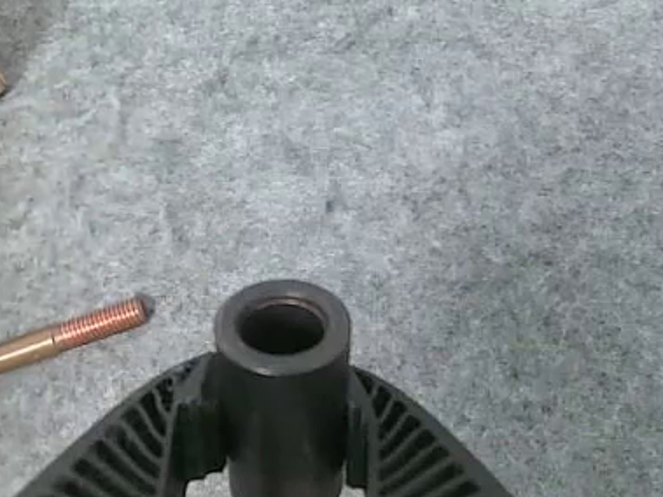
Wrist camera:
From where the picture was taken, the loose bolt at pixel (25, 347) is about 255mm away.
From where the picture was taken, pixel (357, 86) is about 287mm away.
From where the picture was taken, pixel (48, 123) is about 304mm away.
